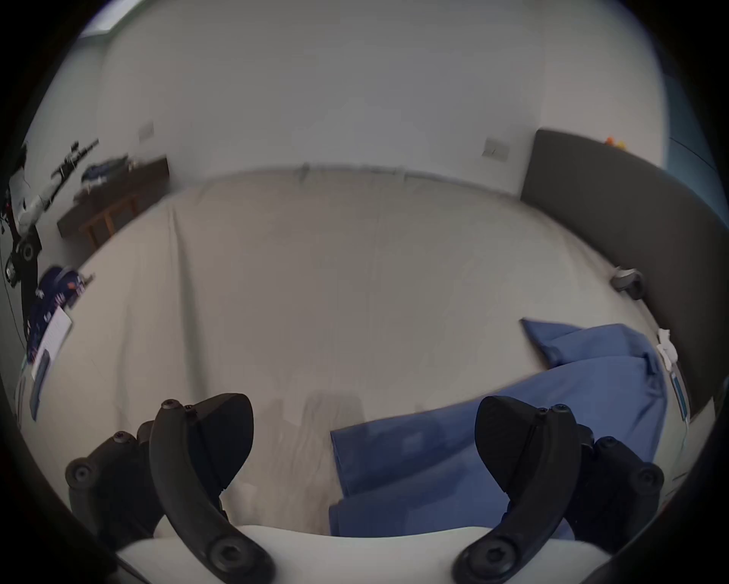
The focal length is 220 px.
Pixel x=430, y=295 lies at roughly 11.1 in from the camera.
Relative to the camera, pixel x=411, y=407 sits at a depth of 6.5 in.
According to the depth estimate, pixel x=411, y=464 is 5.0 in from the camera.
